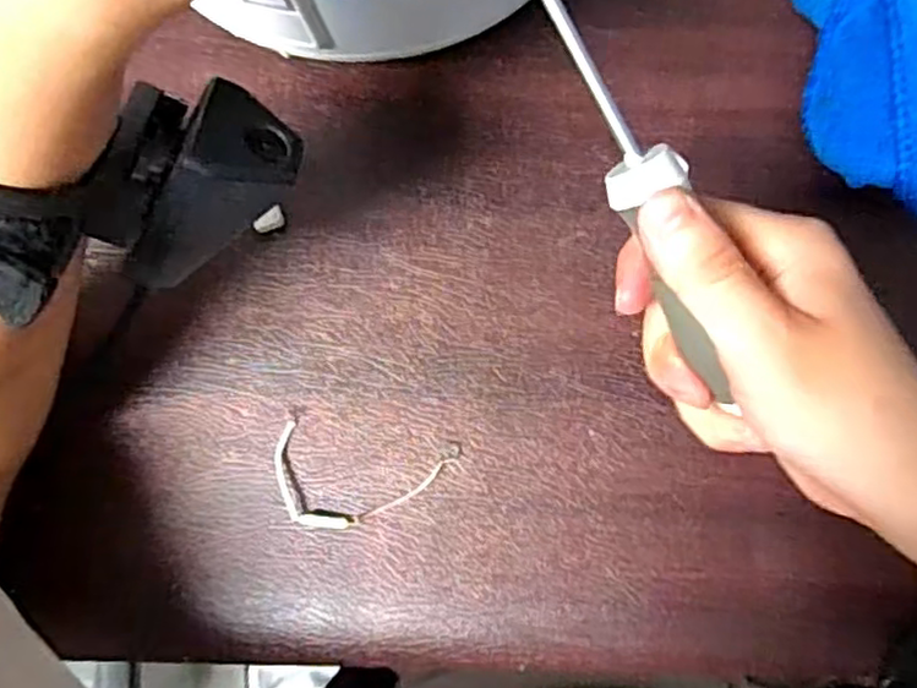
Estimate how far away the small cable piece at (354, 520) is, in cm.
32.8
